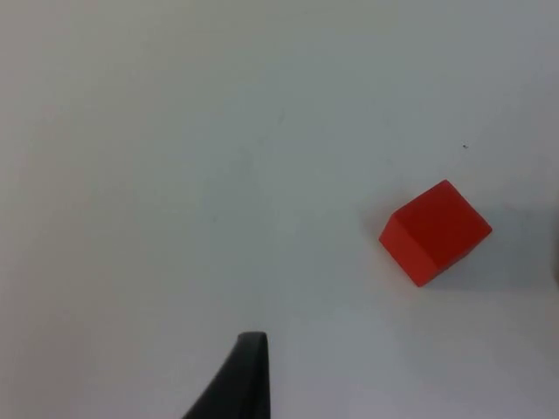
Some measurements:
Depth estimate for point (128, 328), please. Round it.

38 centimeters

Say which is nearer to the lens: the red cube at (435, 231) or point (191, 89).

the red cube at (435, 231)

60 centimeters — is point (289, 331) closer than that to the camera?

yep

